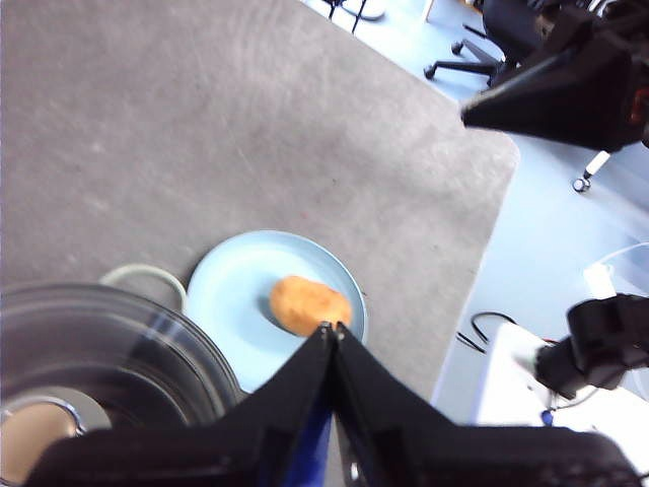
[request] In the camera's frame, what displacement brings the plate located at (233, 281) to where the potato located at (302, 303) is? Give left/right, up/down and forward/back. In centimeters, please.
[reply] 7.9 right, then 1.9 down, then 4.6 back
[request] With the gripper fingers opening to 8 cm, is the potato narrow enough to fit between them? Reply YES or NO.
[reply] YES
